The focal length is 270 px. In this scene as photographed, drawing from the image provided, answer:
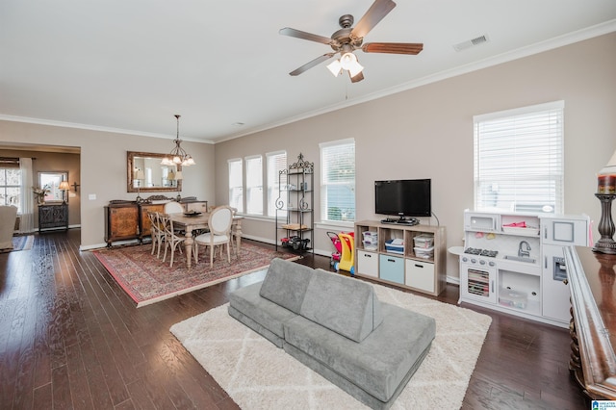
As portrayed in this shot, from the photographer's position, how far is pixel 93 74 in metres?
3.51

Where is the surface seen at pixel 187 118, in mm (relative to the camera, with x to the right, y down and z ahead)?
(-2583, -1842, 5730)

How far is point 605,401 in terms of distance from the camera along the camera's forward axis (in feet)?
2.61

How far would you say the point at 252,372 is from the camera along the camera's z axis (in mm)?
1991

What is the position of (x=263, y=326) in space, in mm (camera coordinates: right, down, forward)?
(-403, 1098, 2416)

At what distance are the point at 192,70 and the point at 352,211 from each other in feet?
10.8

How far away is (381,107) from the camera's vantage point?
4.32m

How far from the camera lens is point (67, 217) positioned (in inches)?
361

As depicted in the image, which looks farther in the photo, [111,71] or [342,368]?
[111,71]

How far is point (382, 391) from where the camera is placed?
61.5 inches

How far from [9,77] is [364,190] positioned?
5239mm

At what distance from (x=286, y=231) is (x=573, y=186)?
4.80 m

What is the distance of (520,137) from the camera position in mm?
3117

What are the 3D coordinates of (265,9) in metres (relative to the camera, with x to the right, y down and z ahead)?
(-0.36, -1.67, 2.28)

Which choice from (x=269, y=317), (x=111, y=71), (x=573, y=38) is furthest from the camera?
(x=111, y=71)

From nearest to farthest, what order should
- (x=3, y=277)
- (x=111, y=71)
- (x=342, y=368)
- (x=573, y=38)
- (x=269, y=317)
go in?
(x=342, y=368)
(x=269, y=317)
(x=573, y=38)
(x=111, y=71)
(x=3, y=277)

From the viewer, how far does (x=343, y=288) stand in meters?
2.05

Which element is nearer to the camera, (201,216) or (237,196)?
(201,216)

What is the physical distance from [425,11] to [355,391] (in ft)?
9.98

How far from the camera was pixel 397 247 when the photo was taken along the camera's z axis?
376 centimetres

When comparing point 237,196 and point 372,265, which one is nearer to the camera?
point 372,265

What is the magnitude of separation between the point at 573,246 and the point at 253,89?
4.14 meters

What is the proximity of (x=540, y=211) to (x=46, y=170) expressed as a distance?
499 inches
